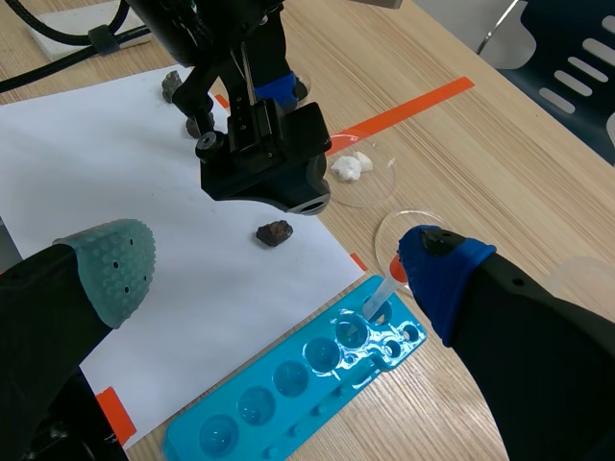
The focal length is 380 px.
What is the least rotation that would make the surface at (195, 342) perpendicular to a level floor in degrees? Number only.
90
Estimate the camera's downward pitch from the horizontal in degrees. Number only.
58
